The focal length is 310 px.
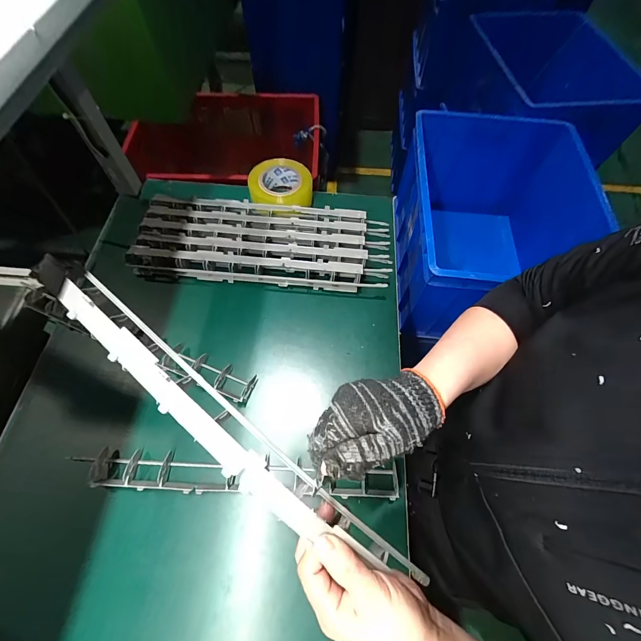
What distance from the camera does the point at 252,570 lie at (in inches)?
16.35

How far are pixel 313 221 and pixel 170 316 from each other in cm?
31.8

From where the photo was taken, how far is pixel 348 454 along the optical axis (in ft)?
0.783

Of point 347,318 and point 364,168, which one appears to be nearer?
point 347,318

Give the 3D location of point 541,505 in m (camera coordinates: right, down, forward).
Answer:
(0.142, 0.119, 0.197)

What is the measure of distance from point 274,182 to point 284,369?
0.422 m

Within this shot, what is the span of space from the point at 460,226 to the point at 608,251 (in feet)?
2.833

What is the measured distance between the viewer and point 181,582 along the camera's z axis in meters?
0.397

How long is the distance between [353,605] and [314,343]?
0.373 m

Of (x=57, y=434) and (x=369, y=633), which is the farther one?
(x=57, y=434)

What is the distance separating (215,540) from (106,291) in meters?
0.355

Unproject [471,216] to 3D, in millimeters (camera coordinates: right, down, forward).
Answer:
(511, -352, 1062)

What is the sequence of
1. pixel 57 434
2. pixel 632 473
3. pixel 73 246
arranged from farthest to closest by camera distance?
pixel 73 246
pixel 57 434
pixel 632 473

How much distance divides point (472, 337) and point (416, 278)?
1.554 ft

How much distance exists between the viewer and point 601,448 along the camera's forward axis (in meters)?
0.179

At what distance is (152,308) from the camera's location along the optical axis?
22.63 inches

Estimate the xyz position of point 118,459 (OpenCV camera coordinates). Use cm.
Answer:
(-29.2, 20.1, 45.5)

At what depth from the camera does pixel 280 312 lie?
57.3cm

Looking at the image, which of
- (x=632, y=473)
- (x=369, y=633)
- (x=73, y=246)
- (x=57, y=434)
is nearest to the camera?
(x=632, y=473)

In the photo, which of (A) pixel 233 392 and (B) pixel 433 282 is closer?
(A) pixel 233 392

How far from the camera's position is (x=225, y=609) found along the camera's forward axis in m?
0.383

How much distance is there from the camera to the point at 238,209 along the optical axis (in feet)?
2.043

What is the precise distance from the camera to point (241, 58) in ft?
7.047
